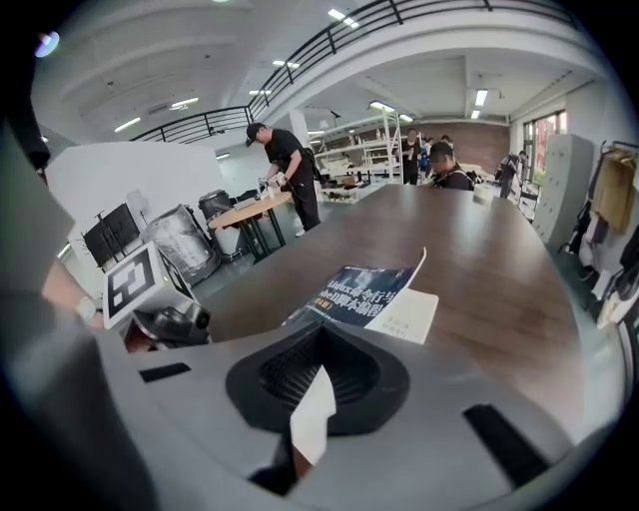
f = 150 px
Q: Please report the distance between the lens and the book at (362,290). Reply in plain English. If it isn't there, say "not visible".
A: Somewhere near 246 millimetres.
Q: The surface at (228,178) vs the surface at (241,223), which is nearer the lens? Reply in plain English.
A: Closer: the surface at (241,223)
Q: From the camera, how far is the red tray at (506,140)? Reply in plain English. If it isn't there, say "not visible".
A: not visible
